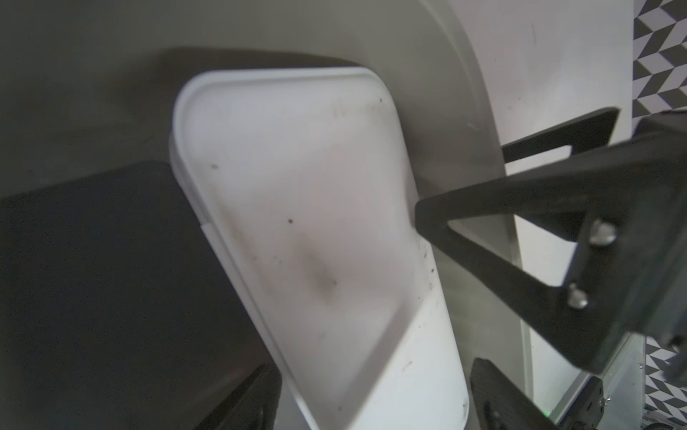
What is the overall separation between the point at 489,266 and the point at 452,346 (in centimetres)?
7.3

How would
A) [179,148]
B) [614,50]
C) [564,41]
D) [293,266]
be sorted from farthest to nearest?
[614,50], [564,41], [293,266], [179,148]

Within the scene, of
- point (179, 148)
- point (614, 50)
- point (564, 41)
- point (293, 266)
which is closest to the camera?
point (179, 148)

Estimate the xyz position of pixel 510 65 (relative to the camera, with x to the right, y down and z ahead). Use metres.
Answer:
(0.139, -0.129, 0.212)

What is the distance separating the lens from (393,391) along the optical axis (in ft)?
0.386

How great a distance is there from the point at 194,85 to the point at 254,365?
10.2 cm

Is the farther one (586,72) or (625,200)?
(586,72)

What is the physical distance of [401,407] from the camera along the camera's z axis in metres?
0.121

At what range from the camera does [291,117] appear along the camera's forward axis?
0.273ft

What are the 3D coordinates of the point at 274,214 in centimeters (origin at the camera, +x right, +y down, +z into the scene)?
(-2.6, -0.2, 8.1)

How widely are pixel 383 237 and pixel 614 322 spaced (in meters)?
0.078

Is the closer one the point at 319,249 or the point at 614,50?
the point at 319,249

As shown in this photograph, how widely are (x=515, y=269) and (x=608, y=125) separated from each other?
0.093 m

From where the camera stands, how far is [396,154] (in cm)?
11.4

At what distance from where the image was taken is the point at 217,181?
0.070 meters

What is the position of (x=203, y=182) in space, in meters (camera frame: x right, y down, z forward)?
(-0.042, -0.010, 0.068)

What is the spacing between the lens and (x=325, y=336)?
96 millimetres

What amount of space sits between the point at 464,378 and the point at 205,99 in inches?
7.73

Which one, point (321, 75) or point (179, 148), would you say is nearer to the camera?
point (179, 148)

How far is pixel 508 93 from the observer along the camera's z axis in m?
0.214

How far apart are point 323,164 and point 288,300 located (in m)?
0.048

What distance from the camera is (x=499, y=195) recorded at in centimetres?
8.7

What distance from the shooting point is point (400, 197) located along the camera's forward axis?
117 mm
